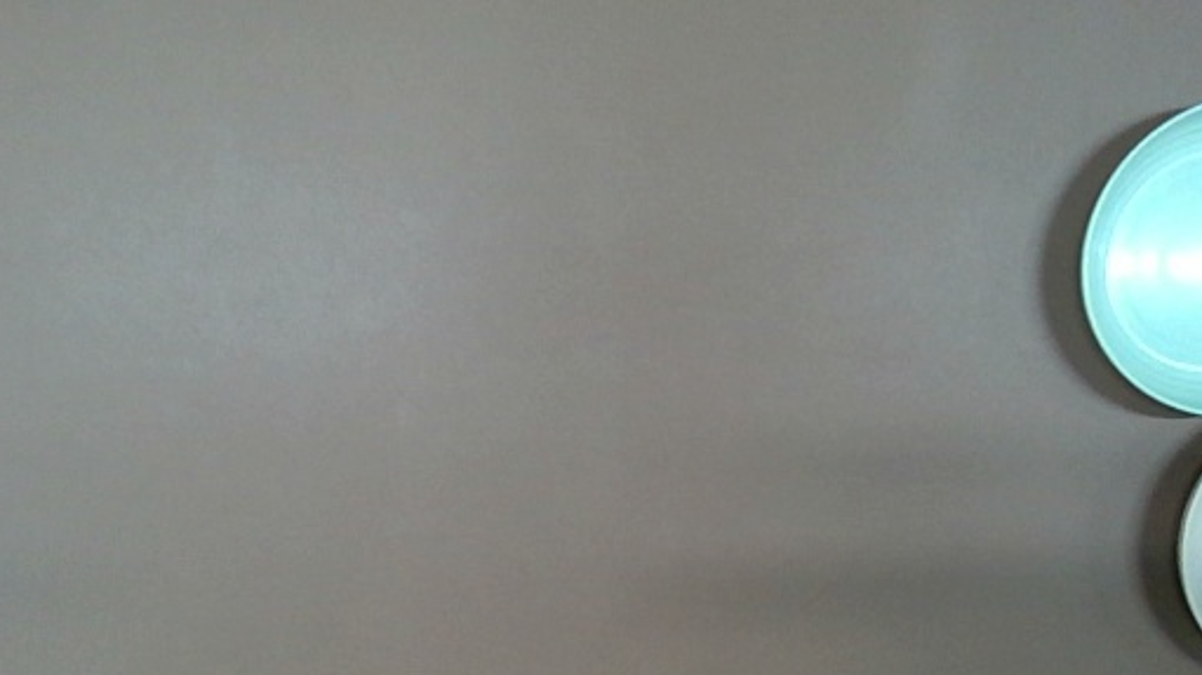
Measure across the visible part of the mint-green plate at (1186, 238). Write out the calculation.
True size: about 18.9 cm
Opposite edges: (1185, 111), (1185, 410)
Size in the image = 410 - 111 = 299 px
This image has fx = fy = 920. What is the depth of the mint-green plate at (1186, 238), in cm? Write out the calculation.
Distance = focal length * true size / size in the image = 920 * 18.9 / 299 = 58.2 cm
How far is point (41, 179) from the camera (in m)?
0.61
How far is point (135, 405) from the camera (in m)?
0.62
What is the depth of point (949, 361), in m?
0.60
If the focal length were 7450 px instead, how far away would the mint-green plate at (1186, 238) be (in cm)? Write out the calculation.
Distance = focal length * true size / size in the image = 7450 * 18.9 / 299 = 470.9 cm
